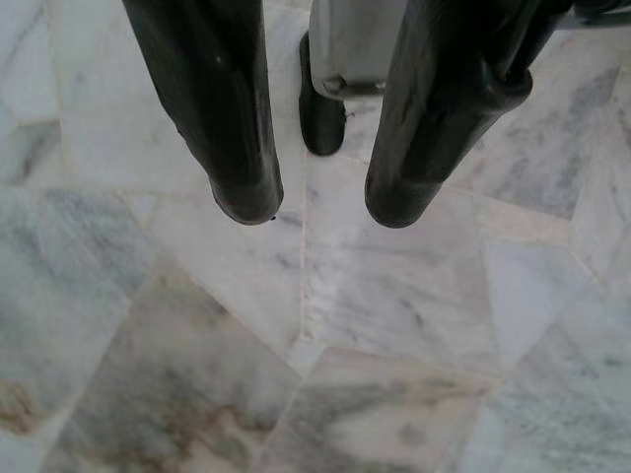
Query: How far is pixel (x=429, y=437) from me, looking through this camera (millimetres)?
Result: 728 mm.
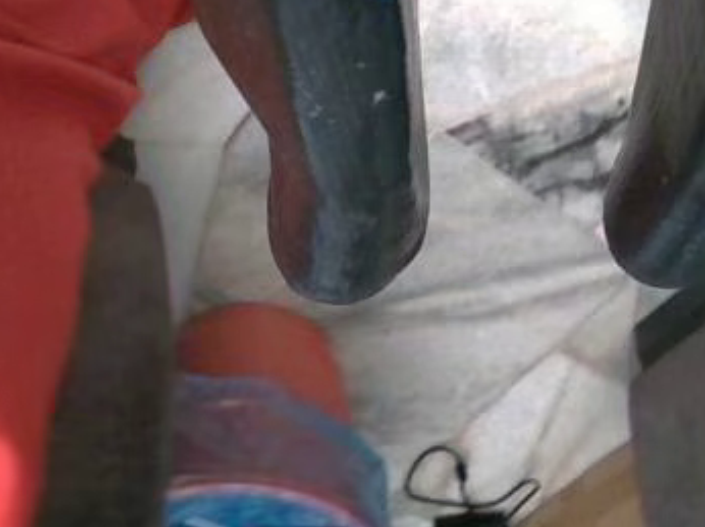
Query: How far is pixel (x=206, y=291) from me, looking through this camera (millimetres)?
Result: 851 mm.
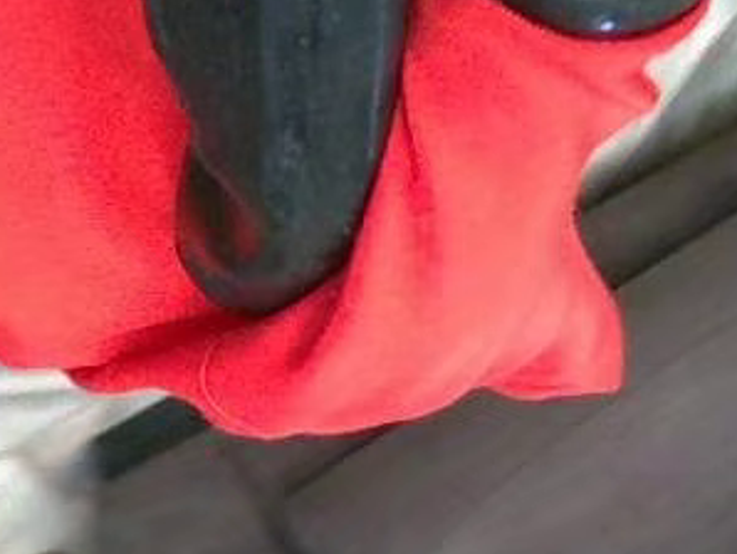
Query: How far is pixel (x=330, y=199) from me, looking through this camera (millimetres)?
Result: 69 mm.
